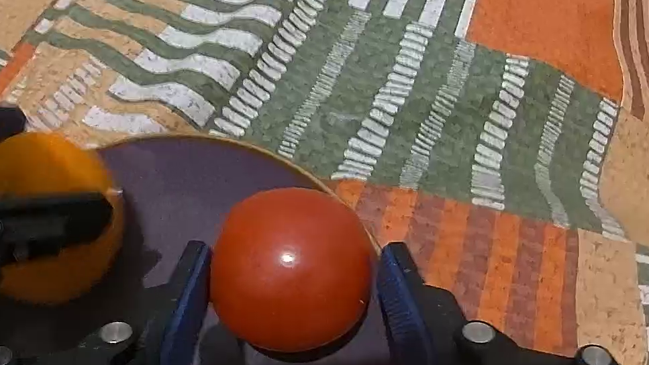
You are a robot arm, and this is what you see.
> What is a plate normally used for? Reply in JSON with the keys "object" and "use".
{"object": "plate", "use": "holding or serving food"}
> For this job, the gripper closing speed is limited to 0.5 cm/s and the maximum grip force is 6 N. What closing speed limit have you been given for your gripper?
Your gripper's closing speed is limited to 0.5 cm/s.
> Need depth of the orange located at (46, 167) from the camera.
The orange located at (46, 167) sits about 12.7 cm away.
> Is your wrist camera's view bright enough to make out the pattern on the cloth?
Yes, the lighting is good enough to see the cloth's pattern clearly.
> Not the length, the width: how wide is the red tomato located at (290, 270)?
Just about 4.3 cm.
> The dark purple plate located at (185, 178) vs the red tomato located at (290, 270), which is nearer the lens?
The red tomato is in front.
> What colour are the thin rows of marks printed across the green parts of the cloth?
Off-white
